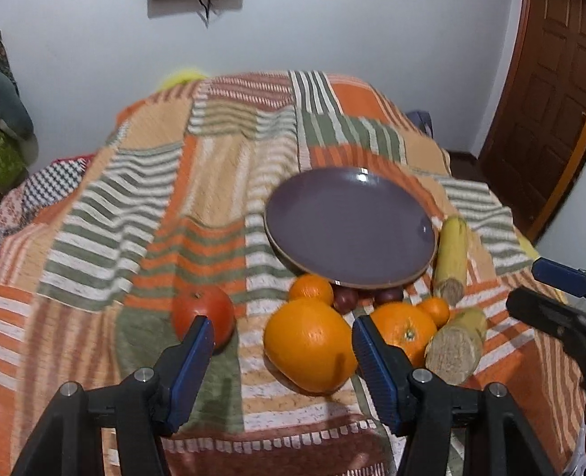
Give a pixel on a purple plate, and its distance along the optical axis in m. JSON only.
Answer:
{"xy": [351, 226], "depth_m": 0.295}

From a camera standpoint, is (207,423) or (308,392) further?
(308,392)

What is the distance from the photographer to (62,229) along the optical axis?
21.4 cm

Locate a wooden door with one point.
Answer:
(552,78)

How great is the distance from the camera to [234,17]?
89.2cm

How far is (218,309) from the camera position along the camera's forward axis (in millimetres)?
187

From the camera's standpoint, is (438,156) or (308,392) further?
(438,156)

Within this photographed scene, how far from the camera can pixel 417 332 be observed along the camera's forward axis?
164mm

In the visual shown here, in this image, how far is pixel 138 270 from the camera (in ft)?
0.726

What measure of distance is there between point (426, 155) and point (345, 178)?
0.890 feet

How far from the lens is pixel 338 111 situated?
511 mm

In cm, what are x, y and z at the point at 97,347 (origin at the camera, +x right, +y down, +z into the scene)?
(-16.3, 9.0, 17.4)

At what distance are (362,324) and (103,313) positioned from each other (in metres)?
0.212

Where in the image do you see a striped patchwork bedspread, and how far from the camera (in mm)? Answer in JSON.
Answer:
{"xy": [158, 212], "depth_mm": 295}

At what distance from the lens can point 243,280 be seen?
0.238 m

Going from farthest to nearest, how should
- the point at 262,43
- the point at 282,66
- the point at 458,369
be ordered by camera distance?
1. the point at 282,66
2. the point at 262,43
3. the point at 458,369

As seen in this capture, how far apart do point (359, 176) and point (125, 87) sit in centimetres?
119.8

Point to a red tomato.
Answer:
(205, 310)

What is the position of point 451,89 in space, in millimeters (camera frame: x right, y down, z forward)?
(1049, -989, 1408)

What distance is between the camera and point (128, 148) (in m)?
0.372

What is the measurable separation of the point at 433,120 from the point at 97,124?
1.972 meters
